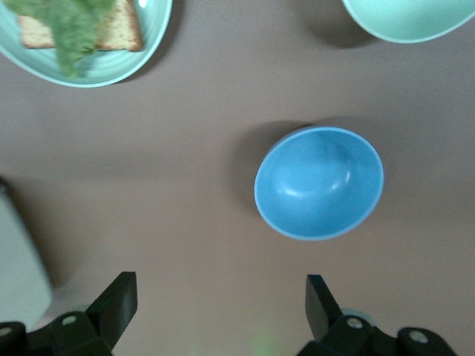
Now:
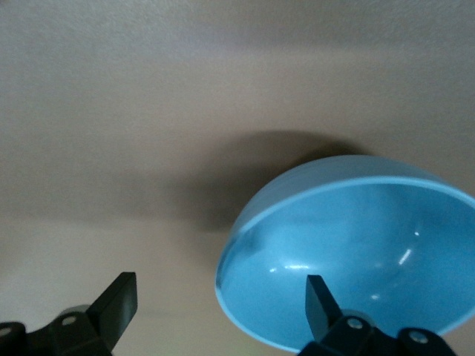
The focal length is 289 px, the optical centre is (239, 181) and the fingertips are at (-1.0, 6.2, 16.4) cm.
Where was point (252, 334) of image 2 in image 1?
[274, 227]
